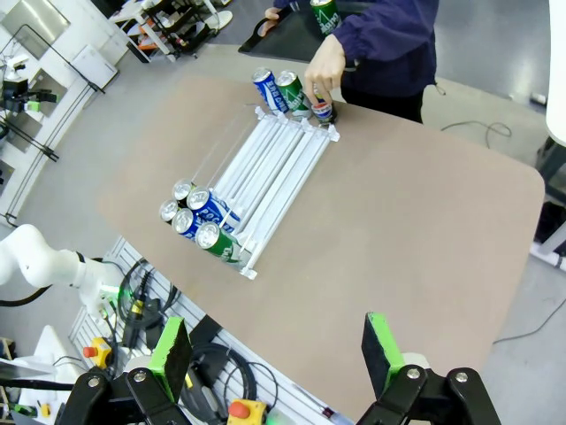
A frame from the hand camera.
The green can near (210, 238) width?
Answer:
5 centimetres
